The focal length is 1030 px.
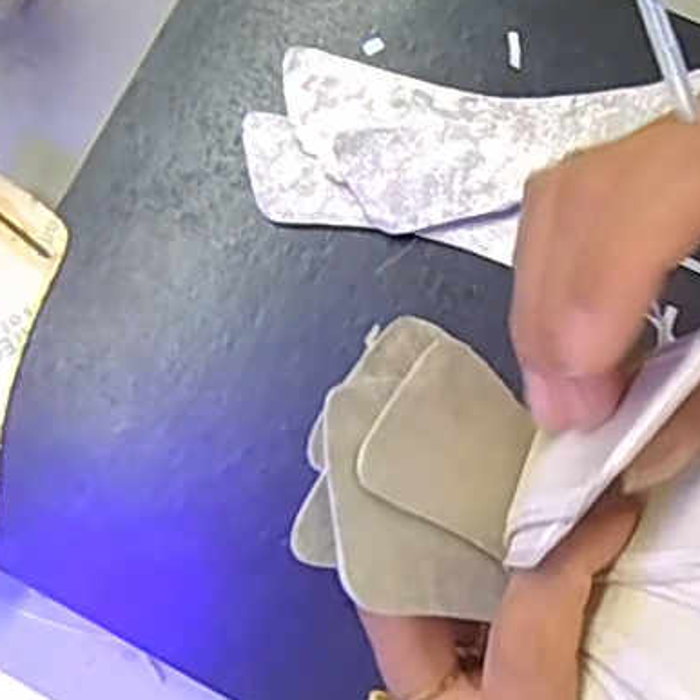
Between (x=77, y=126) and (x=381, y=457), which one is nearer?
(x=381, y=457)

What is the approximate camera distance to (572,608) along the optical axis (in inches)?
8.46

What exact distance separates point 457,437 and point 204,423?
176 mm

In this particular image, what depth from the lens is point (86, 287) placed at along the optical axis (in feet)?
1.295

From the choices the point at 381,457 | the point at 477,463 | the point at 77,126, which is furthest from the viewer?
the point at 77,126

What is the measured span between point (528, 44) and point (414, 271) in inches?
3.99

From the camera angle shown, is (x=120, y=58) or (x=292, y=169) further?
(x=120, y=58)

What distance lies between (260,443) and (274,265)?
0.067 metres

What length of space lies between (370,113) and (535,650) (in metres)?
0.236

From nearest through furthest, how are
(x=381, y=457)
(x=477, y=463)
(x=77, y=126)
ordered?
(x=381, y=457), (x=477, y=463), (x=77, y=126)

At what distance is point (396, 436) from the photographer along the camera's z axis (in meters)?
0.218

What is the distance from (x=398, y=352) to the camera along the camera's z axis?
0.772 ft

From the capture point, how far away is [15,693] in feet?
1.318

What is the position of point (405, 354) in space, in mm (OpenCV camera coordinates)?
(13, 1, 236)

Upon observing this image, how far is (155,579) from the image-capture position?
15.12 inches

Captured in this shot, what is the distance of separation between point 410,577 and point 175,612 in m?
0.184

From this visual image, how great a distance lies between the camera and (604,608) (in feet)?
0.735

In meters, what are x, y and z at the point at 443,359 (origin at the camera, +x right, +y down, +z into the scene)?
(0.021, 0.002, 0.232)

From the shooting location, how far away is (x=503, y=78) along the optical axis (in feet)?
1.293

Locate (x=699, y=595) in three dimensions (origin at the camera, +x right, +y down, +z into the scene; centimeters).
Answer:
(7.0, 4.9, 20.6)

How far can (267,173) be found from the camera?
394 millimetres

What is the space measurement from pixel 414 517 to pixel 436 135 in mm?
203

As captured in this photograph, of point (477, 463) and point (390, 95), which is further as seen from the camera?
point (390, 95)
